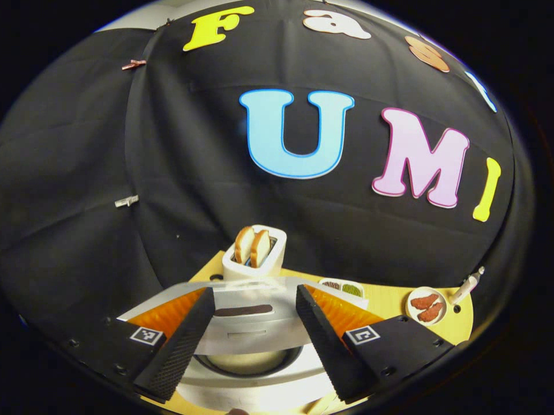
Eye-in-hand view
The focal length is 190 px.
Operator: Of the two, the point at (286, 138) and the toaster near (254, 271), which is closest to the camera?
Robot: toaster near (254, 271)
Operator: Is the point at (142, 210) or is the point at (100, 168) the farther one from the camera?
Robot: point at (142, 210)
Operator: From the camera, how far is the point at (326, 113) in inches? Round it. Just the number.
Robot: 17
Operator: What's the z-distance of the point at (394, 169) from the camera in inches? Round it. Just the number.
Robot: 18
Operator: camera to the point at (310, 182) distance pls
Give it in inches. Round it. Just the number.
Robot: 21
